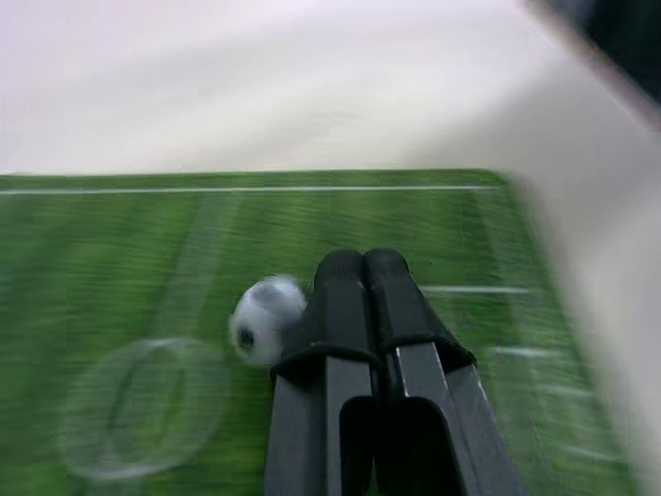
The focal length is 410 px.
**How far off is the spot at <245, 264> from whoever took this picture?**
approx. 0.136 meters

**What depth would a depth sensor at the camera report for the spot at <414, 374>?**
approx. 0.063 meters

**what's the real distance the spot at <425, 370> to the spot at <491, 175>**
approx. 0.115 meters

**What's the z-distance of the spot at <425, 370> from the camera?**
approx. 0.064 meters

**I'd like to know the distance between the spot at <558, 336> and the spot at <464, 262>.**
approx. 0.033 meters

